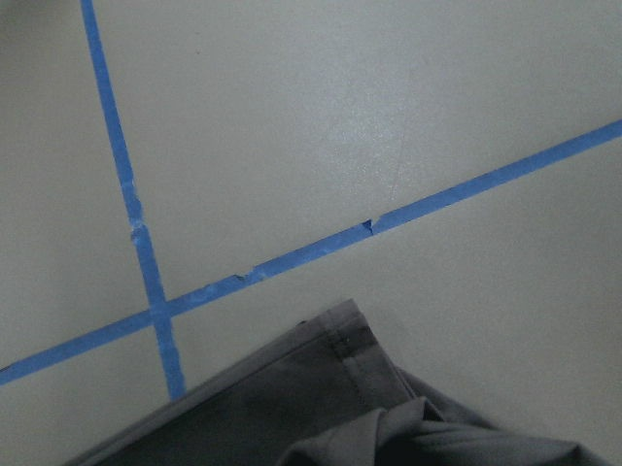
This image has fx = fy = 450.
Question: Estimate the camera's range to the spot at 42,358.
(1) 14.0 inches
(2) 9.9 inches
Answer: (2)

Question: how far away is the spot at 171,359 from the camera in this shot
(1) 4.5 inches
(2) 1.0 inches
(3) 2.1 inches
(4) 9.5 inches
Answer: (4)

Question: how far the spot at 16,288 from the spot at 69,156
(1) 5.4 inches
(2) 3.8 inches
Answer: (2)

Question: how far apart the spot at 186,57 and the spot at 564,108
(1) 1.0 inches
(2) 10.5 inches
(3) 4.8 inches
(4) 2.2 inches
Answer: (2)

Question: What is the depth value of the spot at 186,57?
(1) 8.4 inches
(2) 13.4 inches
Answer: (2)

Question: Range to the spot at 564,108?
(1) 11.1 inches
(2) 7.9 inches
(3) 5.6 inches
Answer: (1)

